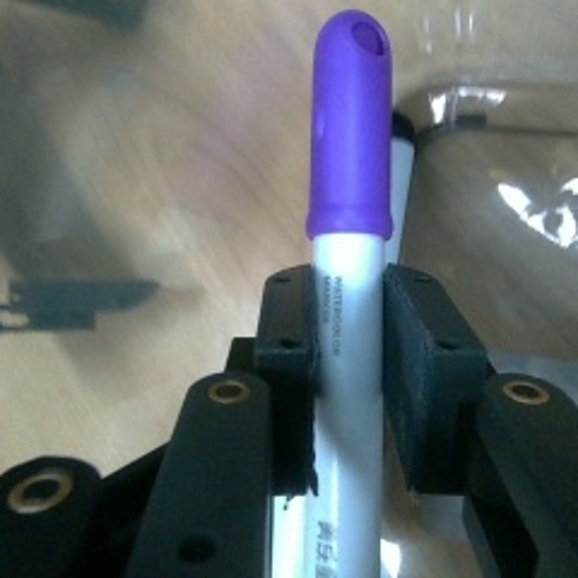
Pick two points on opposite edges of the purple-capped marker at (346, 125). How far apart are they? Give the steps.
True span ≈ 1.6 cm
Edges: (311, 125), (391, 125)
Apparent span = 391 - 311 = 80 px
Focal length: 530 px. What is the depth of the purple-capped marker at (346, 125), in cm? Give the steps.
Distance = focal length × true span / apparent span = 530 × 1.6 / 80 = 10.6 cm
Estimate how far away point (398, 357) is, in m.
0.09
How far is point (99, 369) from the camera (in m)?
0.18
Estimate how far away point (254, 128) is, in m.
0.17
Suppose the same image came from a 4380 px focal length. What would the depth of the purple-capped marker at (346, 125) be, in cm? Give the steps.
Distance = focal length × true span / apparent span = 4380 × 1.6 / 80 = 87.6 cm
